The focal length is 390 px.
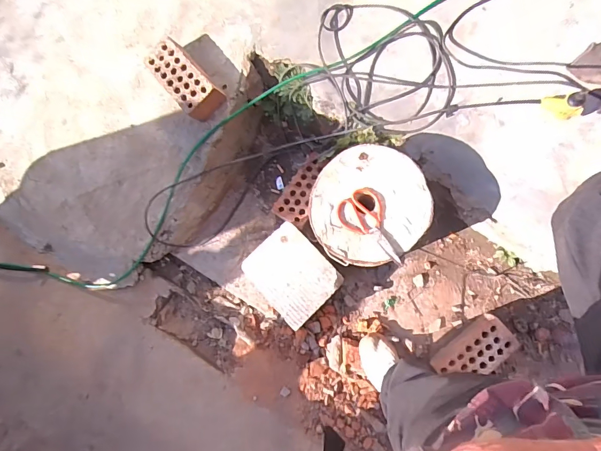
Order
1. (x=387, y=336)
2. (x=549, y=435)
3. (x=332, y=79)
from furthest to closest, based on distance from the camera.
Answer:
(x=387, y=336) > (x=332, y=79) > (x=549, y=435)

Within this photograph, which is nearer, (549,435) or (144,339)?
(549,435)

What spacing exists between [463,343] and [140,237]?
40.68 inches

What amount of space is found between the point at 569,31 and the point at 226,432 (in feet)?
4.939

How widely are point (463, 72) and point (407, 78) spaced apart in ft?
0.476

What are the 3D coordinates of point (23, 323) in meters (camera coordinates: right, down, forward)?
(-0.923, 0.326, 1.313)

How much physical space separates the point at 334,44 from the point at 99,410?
4.392 ft

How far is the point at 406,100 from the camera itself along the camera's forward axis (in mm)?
1078

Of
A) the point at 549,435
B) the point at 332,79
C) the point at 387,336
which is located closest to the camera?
the point at 549,435

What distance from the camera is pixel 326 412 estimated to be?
1206 mm

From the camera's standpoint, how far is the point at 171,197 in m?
1.202

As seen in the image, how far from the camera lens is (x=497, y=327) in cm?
112.7

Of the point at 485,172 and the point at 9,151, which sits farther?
the point at 9,151

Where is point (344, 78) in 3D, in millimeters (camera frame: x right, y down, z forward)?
(121, -402, 1078)

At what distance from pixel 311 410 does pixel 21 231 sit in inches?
43.71

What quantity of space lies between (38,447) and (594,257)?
1651 mm

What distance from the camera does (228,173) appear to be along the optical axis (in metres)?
1.262

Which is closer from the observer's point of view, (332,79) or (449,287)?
(332,79)

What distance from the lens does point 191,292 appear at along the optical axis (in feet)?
4.367

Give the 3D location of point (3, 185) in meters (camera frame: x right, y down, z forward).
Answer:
(-0.977, -0.131, 1.294)

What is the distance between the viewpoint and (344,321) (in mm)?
1239

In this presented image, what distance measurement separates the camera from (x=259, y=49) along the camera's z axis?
3.665 ft

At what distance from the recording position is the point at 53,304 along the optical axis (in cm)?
130.7
